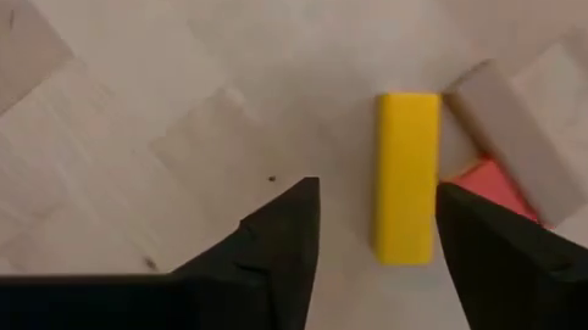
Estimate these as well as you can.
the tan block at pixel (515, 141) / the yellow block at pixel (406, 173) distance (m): 0.047
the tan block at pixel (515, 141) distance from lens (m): 0.164
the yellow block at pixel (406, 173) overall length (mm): 72
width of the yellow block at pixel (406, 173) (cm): 2.6
